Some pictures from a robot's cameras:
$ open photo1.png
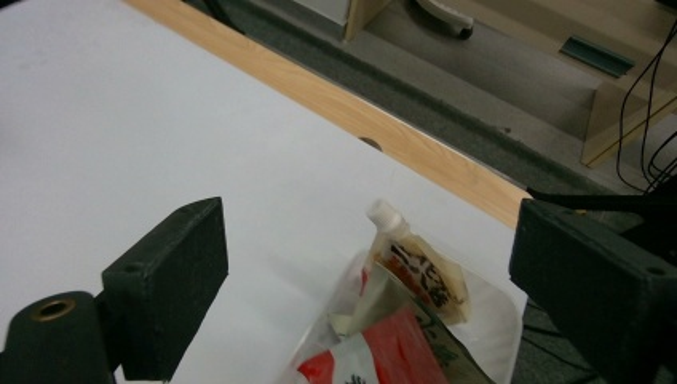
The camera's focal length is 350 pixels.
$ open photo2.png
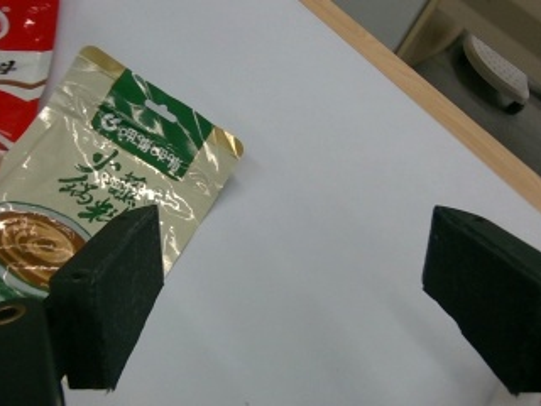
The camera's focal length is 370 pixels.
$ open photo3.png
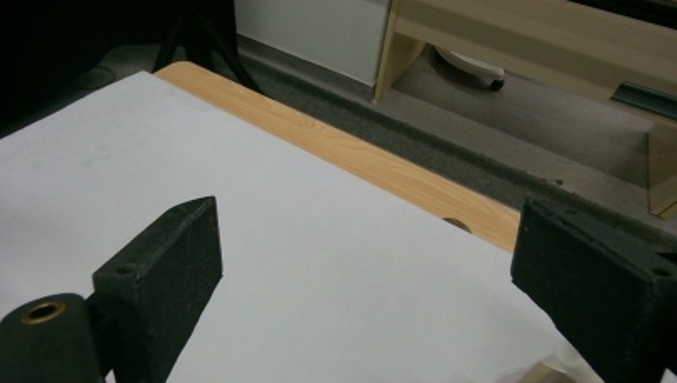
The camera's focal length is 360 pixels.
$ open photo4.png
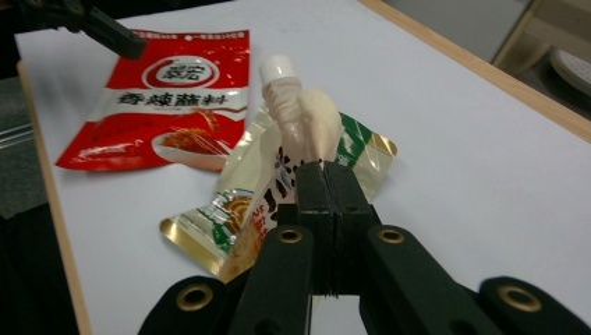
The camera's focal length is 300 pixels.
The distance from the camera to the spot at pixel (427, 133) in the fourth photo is 329 millimetres.
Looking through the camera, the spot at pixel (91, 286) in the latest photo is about 203 millimetres away.
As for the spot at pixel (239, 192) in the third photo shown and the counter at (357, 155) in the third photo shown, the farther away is the counter at (357, 155) in the third photo shown.
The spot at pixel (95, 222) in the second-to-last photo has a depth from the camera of 390 millimetres.
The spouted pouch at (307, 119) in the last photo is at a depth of 146 millimetres.
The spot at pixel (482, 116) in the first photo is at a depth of 1457 millimetres.
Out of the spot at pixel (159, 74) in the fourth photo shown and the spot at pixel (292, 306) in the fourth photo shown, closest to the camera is the spot at pixel (292, 306) in the fourth photo shown.
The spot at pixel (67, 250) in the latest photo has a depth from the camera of 217 millimetres.
